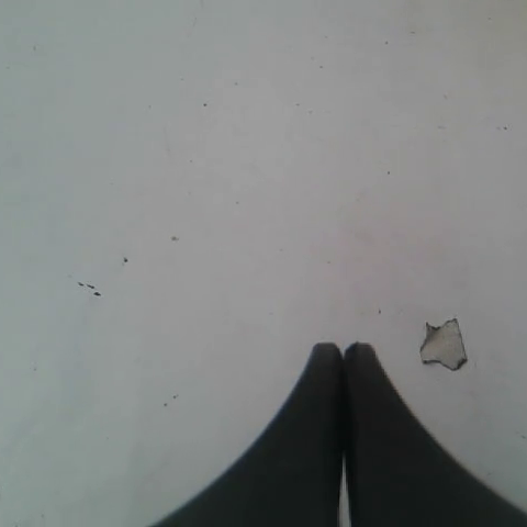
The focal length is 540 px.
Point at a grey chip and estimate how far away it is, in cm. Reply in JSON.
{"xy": [444, 344], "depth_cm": 22.3}
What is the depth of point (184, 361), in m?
0.20
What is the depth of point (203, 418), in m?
0.19
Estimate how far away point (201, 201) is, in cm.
22.5
